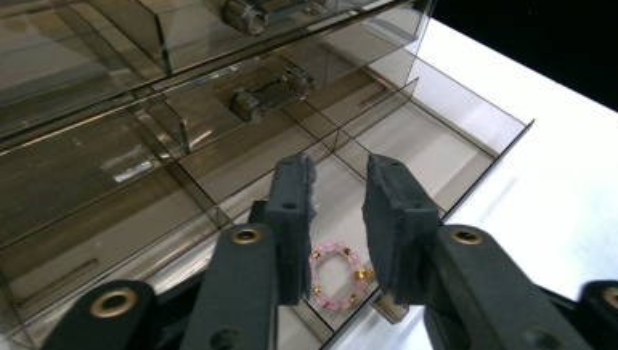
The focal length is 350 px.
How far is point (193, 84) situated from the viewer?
111 millimetres

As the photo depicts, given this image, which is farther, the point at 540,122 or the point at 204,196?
the point at 540,122

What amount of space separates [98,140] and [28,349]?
0.076 metres

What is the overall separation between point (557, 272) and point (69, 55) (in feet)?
0.657

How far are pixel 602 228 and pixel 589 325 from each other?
0.575 feet

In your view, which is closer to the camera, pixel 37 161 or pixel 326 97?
pixel 37 161

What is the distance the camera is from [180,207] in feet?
0.509

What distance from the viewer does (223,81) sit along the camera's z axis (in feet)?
0.390

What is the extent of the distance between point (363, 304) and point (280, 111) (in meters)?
0.126

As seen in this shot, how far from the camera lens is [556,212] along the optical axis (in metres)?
0.180

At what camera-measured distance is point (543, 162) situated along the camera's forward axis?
0.667ft

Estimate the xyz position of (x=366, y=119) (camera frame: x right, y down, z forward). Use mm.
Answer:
(35, -33, 209)

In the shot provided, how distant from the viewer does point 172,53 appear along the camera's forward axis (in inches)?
3.92

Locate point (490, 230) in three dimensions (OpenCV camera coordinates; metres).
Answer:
(0.089, 0.027, 0.168)

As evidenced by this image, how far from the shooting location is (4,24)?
0.232 ft

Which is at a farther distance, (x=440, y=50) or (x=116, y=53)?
(x=440, y=50)

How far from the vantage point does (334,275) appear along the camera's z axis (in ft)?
0.477
